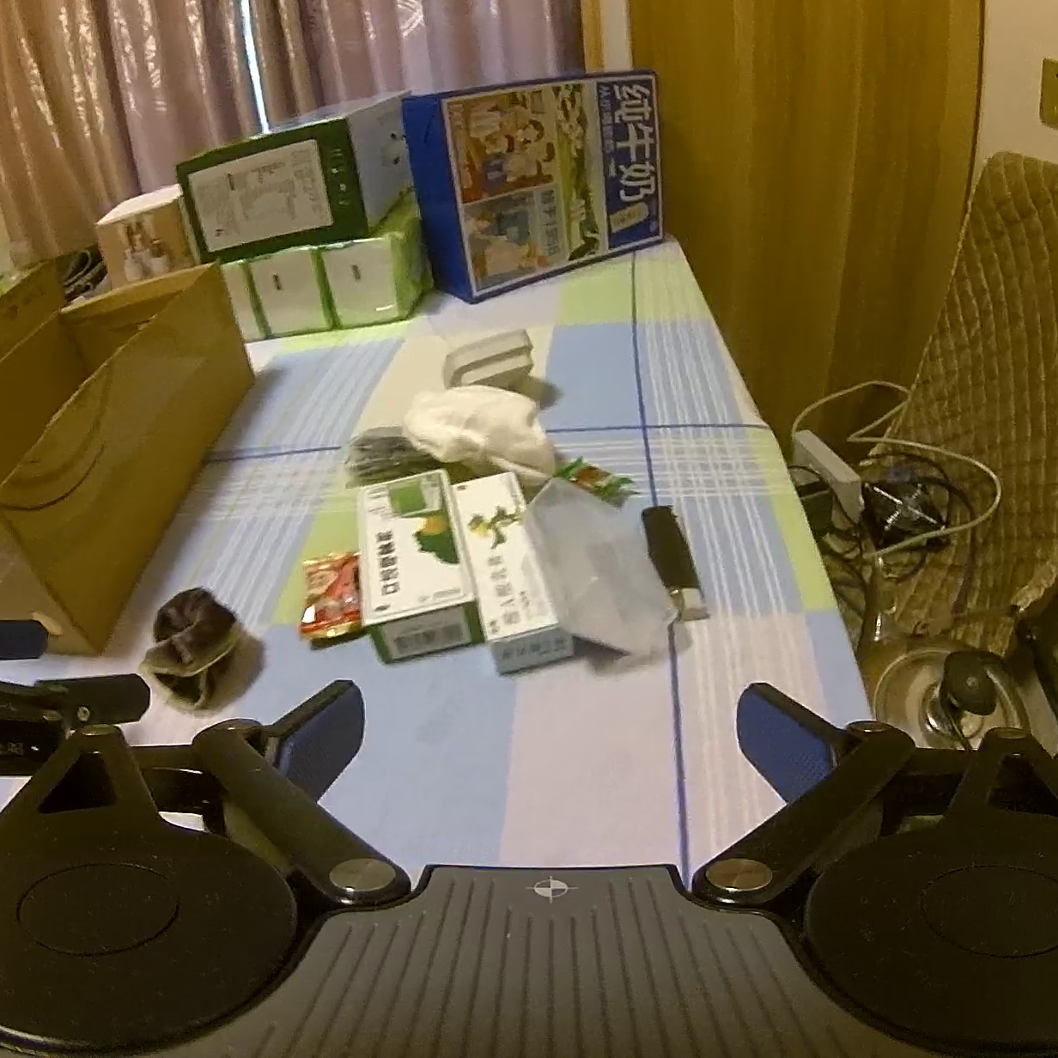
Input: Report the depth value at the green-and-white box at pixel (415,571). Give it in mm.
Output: 325 millimeters
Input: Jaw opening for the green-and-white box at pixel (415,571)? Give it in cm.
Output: 5.6 centimeters
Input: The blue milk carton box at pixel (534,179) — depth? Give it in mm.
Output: 597 millimeters
